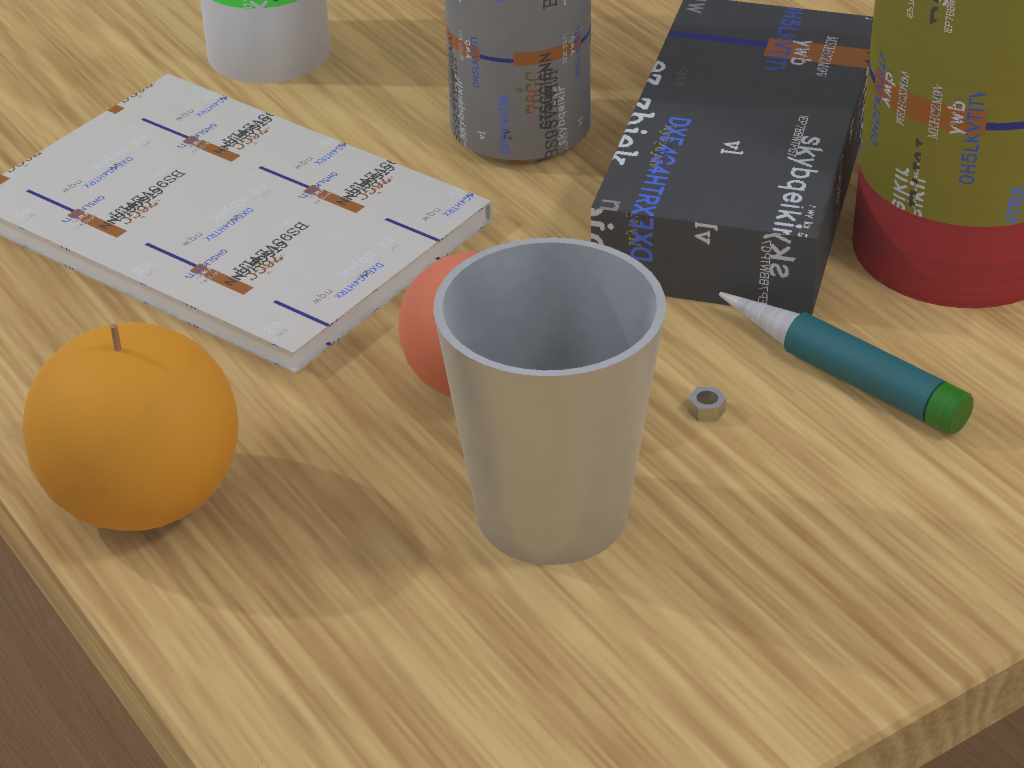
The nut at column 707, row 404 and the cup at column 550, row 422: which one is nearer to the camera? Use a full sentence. Comparing the nut at column 707, row 404 and the cup at column 550, row 422, the smaller distance from the camera belongs to the cup.
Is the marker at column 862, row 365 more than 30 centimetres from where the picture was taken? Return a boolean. true
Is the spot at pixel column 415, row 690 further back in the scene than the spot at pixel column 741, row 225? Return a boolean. false
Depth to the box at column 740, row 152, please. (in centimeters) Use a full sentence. The distance between the lens and the box at column 740, row 152 is 87.5 centimetres.
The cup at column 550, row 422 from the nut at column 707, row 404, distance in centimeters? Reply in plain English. Straight-line distance, the cup at column 550, row 422 to the nut at column 707, row 404: 13.5 centimetres.
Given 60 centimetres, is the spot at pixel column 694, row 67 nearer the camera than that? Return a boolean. false
